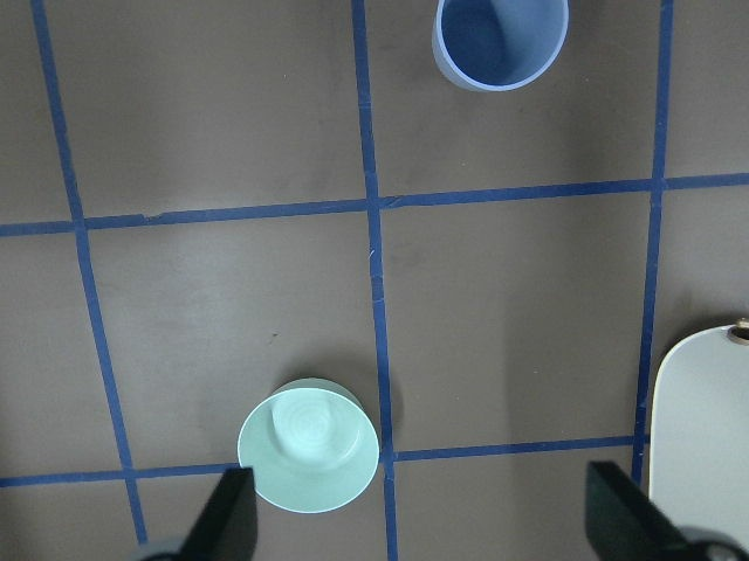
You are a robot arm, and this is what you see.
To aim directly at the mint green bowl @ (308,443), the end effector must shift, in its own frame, down.
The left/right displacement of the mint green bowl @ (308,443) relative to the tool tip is 76 millimeters to the left.
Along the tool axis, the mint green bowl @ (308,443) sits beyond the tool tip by 329 millimeters.
